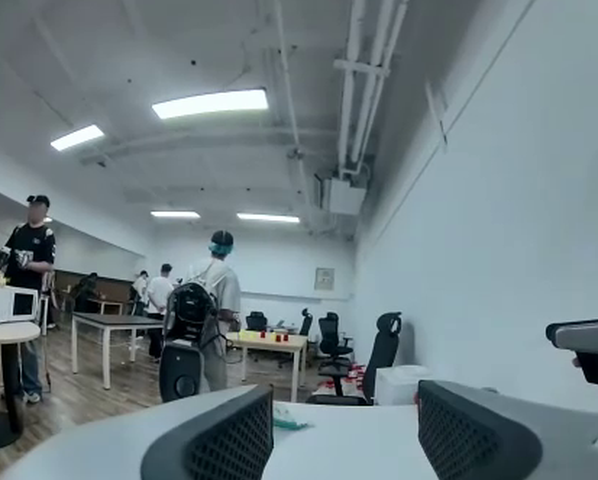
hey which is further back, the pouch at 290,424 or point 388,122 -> point 388,122
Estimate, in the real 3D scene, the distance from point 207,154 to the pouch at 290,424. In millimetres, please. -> 4319 millimetres
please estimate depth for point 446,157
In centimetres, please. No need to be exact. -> 109 centimetres
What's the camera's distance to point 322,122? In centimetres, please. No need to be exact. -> 299 centimetres
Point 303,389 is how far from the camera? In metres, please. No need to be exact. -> 2.83 metres
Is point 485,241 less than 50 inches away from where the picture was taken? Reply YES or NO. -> YES
